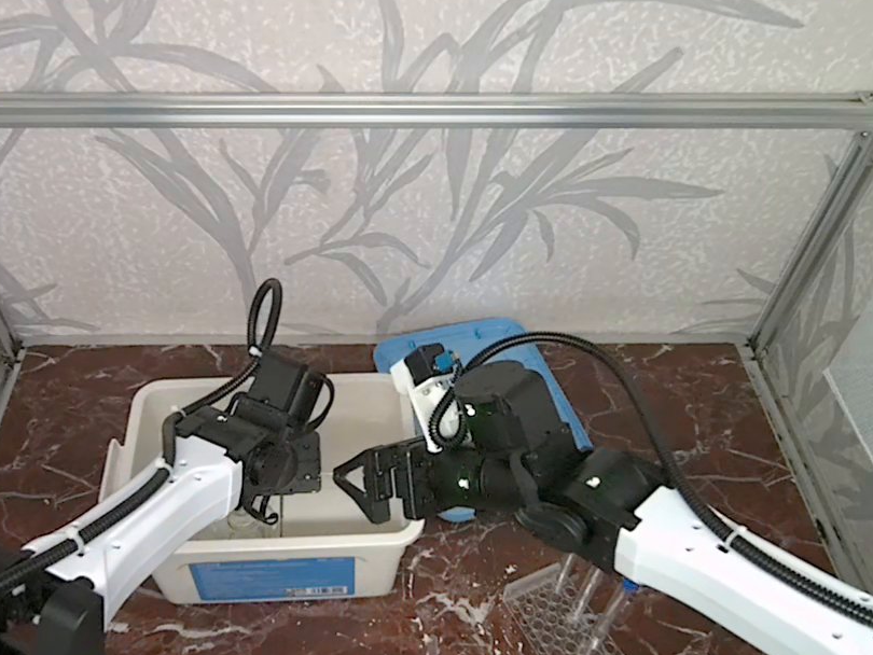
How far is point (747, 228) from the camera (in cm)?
113.5
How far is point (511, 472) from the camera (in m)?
0.598
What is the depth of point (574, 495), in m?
0.561
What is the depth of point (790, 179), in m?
1.075
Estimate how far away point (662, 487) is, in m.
0.557
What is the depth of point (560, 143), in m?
1.032
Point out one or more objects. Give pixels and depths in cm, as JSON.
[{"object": "clear test tube rack", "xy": [558, 617], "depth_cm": 92.3}]
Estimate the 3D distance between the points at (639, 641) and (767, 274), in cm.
61.7
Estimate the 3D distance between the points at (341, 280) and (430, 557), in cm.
44.7
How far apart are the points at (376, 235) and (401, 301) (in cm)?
13.1
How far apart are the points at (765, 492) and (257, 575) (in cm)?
68.9
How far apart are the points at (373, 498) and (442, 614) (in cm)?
32.4
